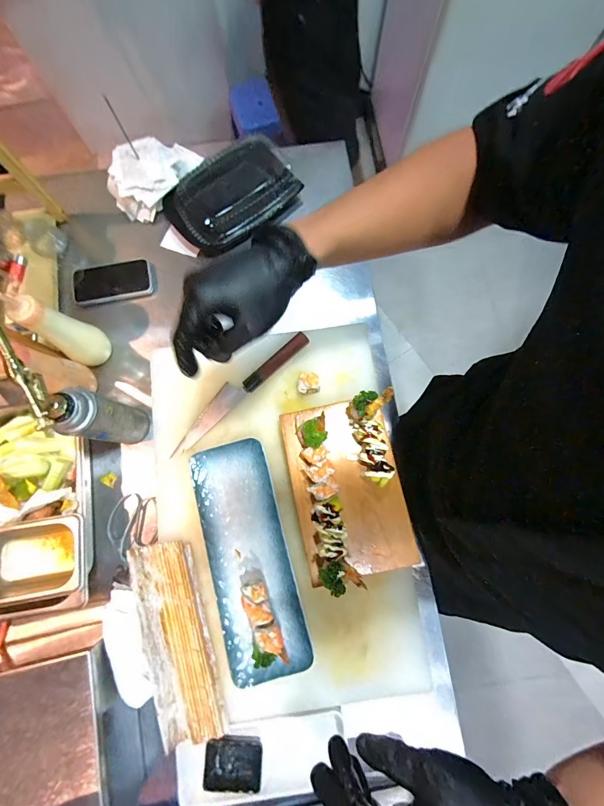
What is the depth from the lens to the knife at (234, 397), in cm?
57.8
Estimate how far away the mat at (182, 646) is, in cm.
50.0
